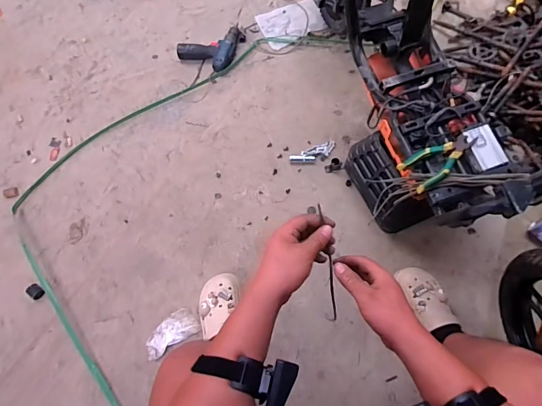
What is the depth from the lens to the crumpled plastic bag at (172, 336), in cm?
97.5
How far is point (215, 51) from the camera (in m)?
1.278
